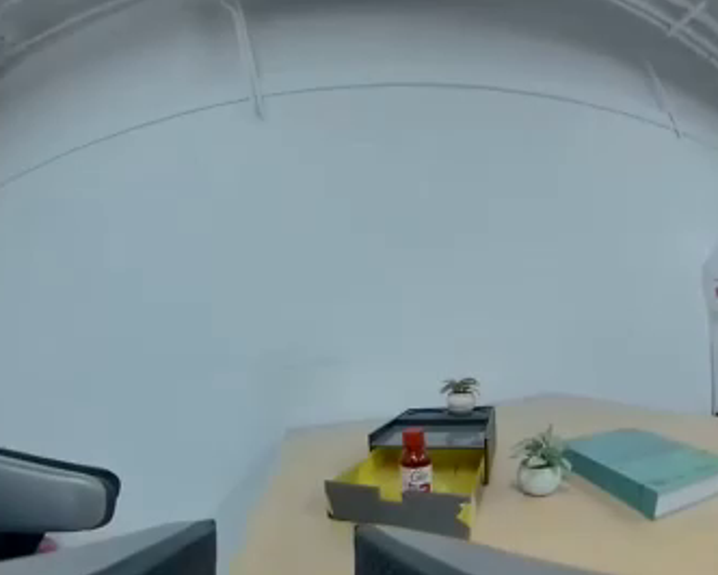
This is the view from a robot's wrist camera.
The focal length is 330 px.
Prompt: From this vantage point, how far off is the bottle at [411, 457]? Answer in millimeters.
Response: 425

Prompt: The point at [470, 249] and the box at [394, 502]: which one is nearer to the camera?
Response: box at [394, 502]

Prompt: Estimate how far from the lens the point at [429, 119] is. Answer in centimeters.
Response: 147.9

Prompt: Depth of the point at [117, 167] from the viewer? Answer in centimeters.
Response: 125.7

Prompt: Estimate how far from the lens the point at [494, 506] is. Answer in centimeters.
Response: 38.6

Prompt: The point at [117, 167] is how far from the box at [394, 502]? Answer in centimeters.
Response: 168.2

